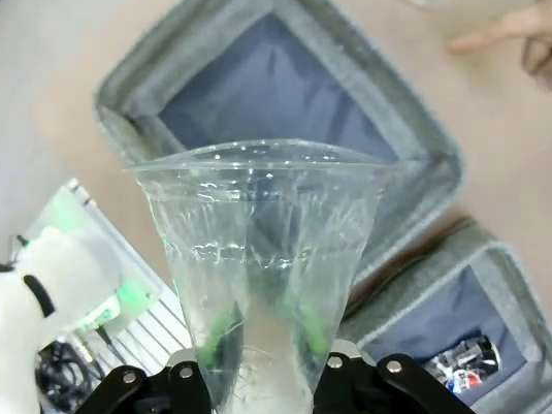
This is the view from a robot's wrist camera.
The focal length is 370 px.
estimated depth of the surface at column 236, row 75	371 millimetres
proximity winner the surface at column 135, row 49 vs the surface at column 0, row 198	The surface at column 135, row 49
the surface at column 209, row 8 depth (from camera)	337 millimetres
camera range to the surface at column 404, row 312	320 millimetres
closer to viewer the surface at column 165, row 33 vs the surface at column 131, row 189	The surface at column 165, row 33
